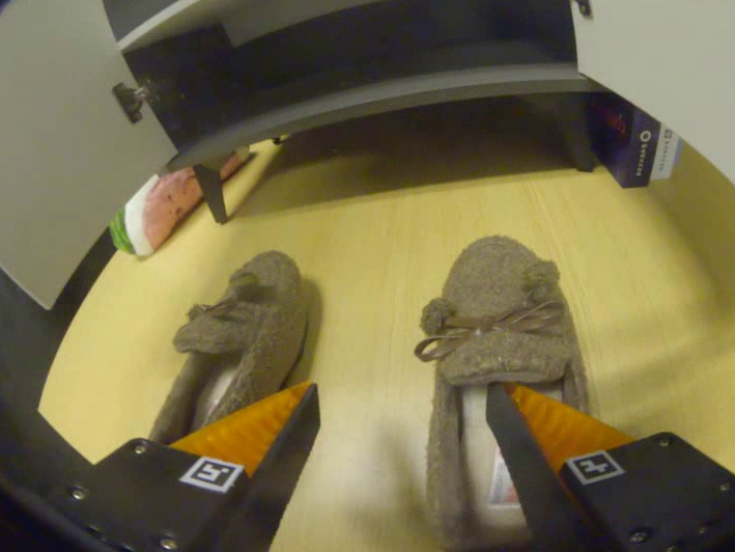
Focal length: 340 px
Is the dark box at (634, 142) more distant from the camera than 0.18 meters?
yes

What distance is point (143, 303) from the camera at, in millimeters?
About 351 millimeters from the camera.

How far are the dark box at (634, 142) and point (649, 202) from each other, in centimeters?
7.0 centimeters or so.

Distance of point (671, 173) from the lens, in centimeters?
It's roughly 24.5 centimeters from the lens.

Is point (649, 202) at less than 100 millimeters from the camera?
no

